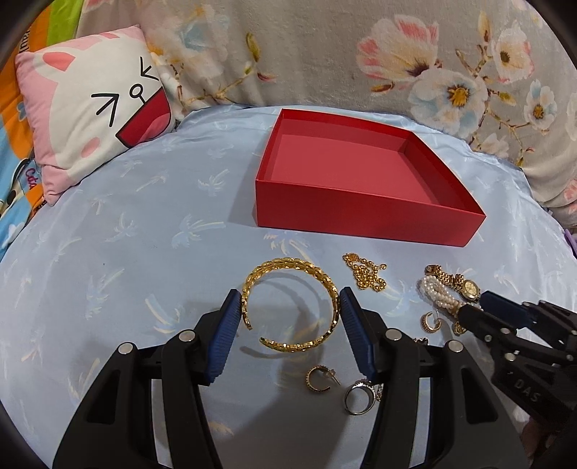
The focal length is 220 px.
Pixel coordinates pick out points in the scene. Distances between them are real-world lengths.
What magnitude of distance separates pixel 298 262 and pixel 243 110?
0.42 meters

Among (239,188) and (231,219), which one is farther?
(239,188)

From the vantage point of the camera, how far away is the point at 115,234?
0.18 meters

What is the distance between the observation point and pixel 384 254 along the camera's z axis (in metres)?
0.19

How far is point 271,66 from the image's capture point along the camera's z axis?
0.37 m

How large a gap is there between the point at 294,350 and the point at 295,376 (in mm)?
20

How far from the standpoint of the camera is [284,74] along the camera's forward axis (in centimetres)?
38.9

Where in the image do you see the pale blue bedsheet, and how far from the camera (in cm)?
(144, 252), 16.6 cm

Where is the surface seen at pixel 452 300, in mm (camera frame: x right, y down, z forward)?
(134, 54, 139)

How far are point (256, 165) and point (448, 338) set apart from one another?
0.951ft

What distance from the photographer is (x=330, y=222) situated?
0.19 m

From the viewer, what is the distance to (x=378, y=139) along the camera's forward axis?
1.151 ft

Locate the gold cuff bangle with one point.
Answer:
(288, 307)

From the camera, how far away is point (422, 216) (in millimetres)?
169

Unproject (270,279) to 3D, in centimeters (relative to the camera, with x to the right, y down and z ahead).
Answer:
(-1.3, 3.3, 16.1)

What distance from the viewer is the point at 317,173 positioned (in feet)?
0.91

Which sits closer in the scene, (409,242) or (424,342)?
(424,342)

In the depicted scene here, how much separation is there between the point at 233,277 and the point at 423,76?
1.760 feet

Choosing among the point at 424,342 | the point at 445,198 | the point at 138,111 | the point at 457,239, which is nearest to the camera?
the point at 424,342

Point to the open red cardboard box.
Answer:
(360, 194)
